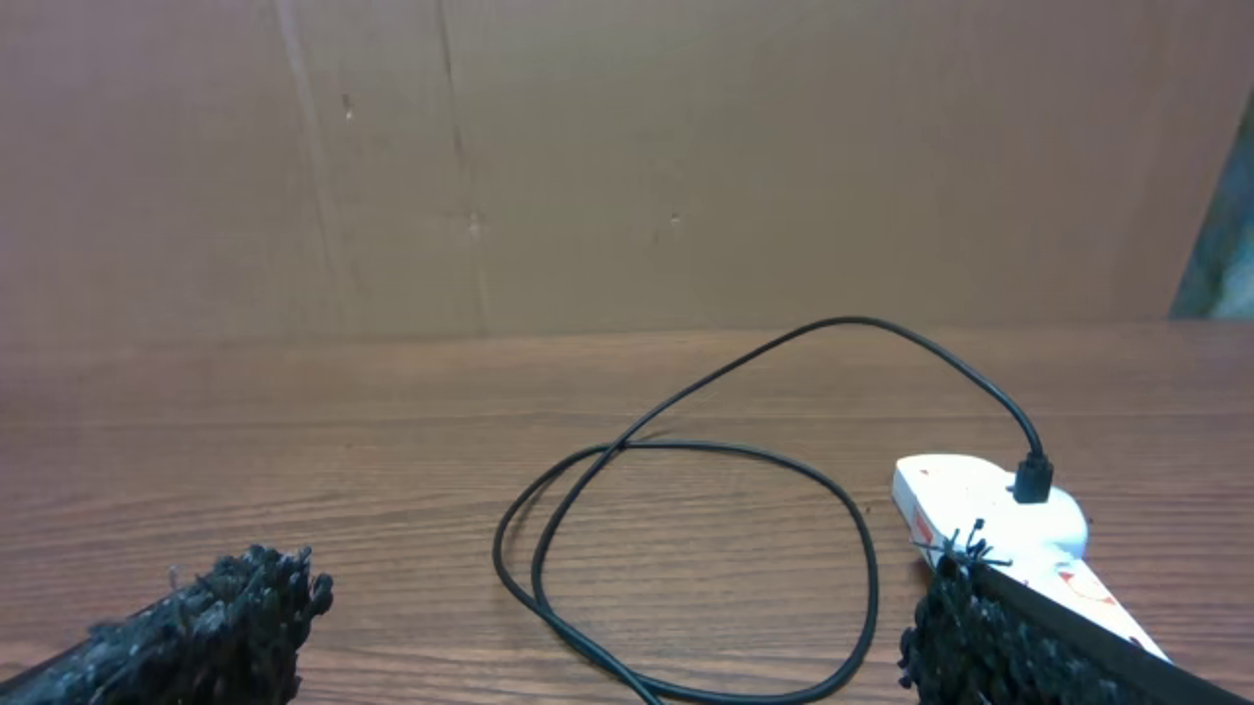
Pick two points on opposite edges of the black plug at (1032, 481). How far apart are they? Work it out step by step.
Physical span ≈ 2.3 cm
Endpoints: (1030, 501), (1036, 453)
Span in pixels = √((1036 − 1030)² + (501 − 453)²) = 48 px
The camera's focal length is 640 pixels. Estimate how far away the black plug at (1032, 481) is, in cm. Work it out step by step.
Depth = focal length × physical span ÷ span in pixels = 640 × 2.3 ÷ 48 = 30.7 cm
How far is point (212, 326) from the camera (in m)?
0.672
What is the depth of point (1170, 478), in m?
0.390
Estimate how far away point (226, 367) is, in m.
0.618
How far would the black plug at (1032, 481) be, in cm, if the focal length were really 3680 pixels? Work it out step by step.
Depth = focal length × physical span ÷ span in pixels = 3680 × 2.3 ÷ 48 = 176.3 cm
